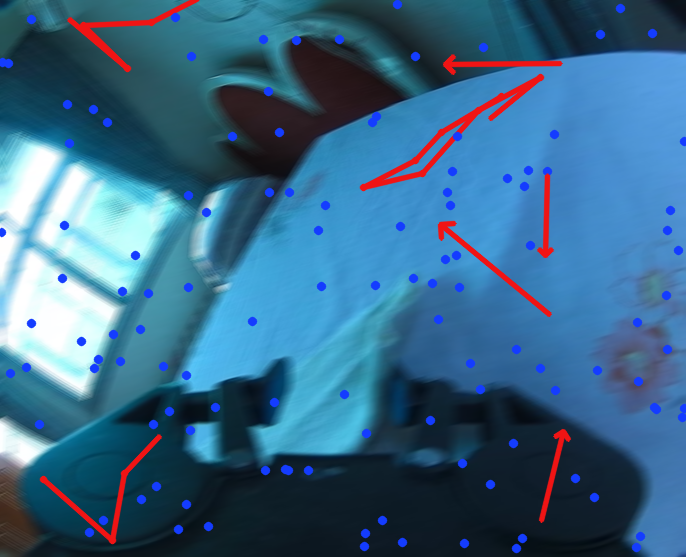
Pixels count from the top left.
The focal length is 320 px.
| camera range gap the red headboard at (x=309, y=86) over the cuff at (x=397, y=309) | 60.8 centimetres |
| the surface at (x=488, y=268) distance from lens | 14.9 centimetres |
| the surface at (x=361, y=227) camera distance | 27.2 centimetres |
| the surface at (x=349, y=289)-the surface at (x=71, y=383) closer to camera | the surface at (x=349, y=289) |
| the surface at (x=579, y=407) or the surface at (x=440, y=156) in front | the surface at (x=579, y=407) |
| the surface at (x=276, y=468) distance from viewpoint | 5.6 centimetres |
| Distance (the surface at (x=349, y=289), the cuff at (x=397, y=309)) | 6.9 centimetres |
